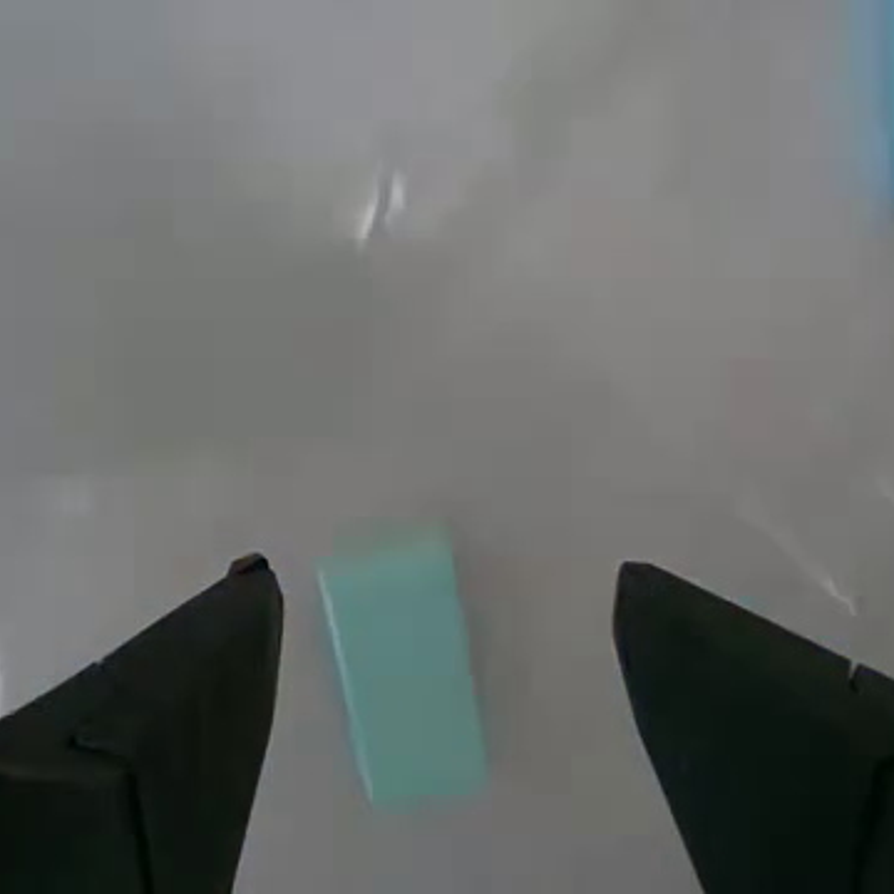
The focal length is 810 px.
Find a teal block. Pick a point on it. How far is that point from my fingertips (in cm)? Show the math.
Where the fingertips would meet: at (454, 595), depth ≈ 11.0 cm
Teal block: at (398, 669), depth ≈ 19.2 cm
Forward = object depth − fingertip depth = 19.2 − 11.0 = 8.2 cm
Right of the fingertips ≈ -0.6 cm
Down from the fingertips ≈ 3.2 cm
Distance = √(forward² + right² + down²) = √(8.2² + (-0.6)² + 3.2²) = 8.8 cm
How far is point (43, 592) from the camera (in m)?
0.177
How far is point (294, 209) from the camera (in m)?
0.169
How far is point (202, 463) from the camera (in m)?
0.178
